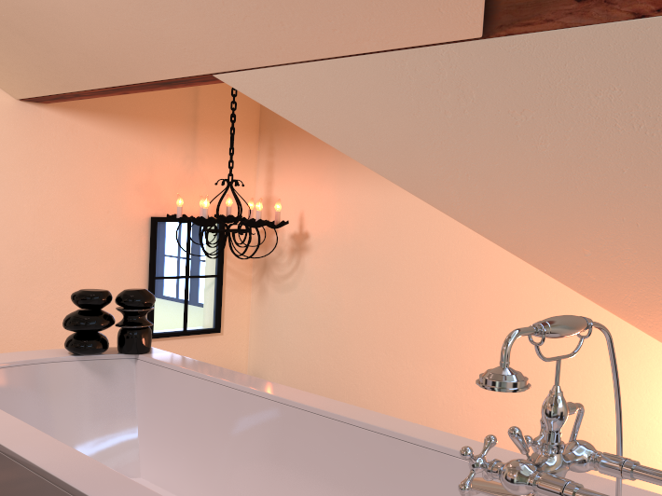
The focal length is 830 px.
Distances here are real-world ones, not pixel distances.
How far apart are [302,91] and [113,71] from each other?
3.01 feet

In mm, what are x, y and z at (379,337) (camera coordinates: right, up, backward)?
(239, -439, -4012)

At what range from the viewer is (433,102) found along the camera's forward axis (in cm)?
213

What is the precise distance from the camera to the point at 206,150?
14.7ft

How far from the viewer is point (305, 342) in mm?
4422

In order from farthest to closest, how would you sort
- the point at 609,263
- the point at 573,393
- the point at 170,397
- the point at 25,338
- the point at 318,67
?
1. the point at 25,338
2. the point at 573,393
3. the point at 170,397
4. the point at 318,67
5. the point at 609,263

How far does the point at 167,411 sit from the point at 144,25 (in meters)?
1.18

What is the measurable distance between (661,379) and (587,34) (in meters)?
1.69

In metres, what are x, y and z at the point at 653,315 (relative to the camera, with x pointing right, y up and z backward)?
(0.84, -0.18, -2.11)

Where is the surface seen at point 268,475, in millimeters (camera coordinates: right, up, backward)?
(-165, -596, -2172)

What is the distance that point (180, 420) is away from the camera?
8.11 feet

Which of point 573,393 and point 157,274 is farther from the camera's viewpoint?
point 157,274

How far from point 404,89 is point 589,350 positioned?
5.00ft

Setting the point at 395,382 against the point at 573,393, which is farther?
the point at 395,382

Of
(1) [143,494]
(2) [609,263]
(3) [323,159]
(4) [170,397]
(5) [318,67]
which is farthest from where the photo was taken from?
(3) [323,159]

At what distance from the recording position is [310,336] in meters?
4.39

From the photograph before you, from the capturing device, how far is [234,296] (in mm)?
4688

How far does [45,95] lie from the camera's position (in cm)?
359

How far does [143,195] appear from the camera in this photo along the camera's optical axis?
4.25 m

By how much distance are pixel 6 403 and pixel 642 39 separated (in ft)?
6.42

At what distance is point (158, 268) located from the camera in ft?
14.2

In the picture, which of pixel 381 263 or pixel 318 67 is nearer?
pixel 318 67

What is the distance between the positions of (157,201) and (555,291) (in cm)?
211
